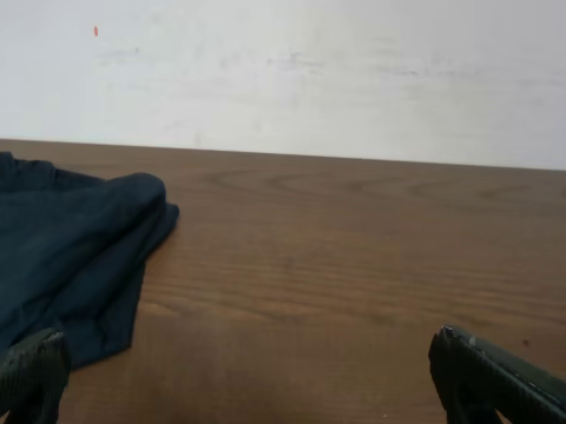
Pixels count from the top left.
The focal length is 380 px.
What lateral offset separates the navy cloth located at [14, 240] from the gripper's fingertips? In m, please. It comes to 0.188 m left.
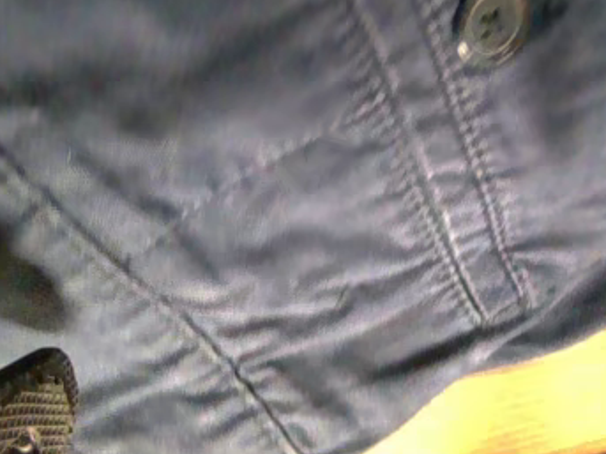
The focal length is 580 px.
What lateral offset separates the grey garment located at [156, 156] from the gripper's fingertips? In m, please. It comes to 0.031 m left.
